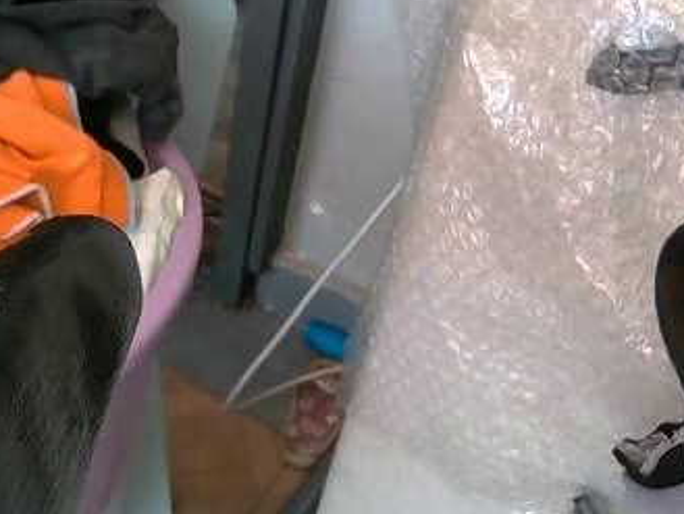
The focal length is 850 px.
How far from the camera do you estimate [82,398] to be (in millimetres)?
88

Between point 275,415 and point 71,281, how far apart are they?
39.40 inches

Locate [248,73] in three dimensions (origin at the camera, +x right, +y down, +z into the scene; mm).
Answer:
(-111, -219, 1006)

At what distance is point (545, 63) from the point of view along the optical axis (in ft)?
1.04

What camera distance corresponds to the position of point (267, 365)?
111.5 cm

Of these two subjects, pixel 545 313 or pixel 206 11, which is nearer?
pixel 545 313

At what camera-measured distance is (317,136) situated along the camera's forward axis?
1.06 m

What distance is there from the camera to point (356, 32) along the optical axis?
3.182 ft

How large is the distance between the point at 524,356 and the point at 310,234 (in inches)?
30.65

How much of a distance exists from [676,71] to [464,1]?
8.9 cm

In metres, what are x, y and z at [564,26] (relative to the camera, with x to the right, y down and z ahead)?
(0.083, -0.086, 0.310)

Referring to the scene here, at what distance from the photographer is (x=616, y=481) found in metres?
0.36

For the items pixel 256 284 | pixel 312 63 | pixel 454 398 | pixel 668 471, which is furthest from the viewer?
pixel 256 284

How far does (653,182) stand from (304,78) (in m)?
0.74

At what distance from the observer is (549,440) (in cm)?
38.0

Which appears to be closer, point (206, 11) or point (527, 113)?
point (527, 113)

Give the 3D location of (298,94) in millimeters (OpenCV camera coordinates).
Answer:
(-51, -195, 1012)

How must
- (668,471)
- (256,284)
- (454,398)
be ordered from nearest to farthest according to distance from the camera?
(668,471) → (454,398) → (256,284)

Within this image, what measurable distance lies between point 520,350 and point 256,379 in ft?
2.50

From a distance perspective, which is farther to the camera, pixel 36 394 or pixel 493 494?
pixel 493 494

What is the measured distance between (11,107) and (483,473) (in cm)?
28.4

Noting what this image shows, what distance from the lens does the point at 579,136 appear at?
318 mm

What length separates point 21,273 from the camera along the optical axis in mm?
80
